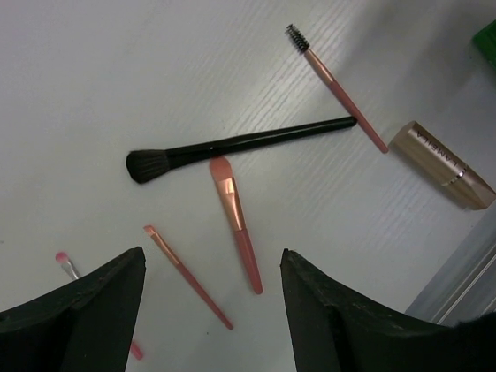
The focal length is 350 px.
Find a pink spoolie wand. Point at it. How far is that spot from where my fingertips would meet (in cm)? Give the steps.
Where the fingertips would meet: pixel (212, 255), depth ≈ 14.9 cm
Pink spoolie wand: pixel (340, 87), depth ≈ 25.6 cm
Forward = object depth - fingertip depth = 25.6 - 14.9 = 10.7 cm
Right of the fingertips ≈ 9.1 cm
Down from the fingertips ≈ -11.1 cm
Total distance = sqrt(forward^2 + right^2 + down^2) = sqrt(10.7^2 + 9.1^2 + (-11.1)^2) = 17.9 cm
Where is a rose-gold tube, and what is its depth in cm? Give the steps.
Position in the image: (443, 166)
Edge pixels: (399, 131), (489, 204)
Size in pixels = sqrt((489 - 399)^2 + (204 - 131)^2) = 116 px
Physical size ≈ 8.1 cm
Depth = focal length * physical size / size in pixels = 350 * 8.1 / 116 = 24.4 cm
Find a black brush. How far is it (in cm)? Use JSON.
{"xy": [232, 147], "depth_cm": 25.7}
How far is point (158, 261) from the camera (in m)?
0.269
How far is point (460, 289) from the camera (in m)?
0.264
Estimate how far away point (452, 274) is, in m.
0.264
